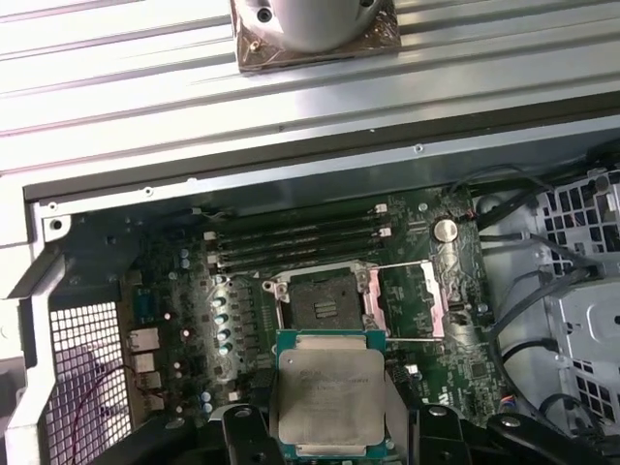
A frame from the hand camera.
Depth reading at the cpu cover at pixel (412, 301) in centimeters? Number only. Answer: 33.3
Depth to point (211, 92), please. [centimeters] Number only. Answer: 37.9
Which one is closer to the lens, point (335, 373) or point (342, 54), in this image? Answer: point (335, 373)
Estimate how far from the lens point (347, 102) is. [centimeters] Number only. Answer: 37.1
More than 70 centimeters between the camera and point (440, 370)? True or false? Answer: False.
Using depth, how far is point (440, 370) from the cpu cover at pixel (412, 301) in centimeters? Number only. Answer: 6.3
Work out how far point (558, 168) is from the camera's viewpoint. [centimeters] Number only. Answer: 33.5
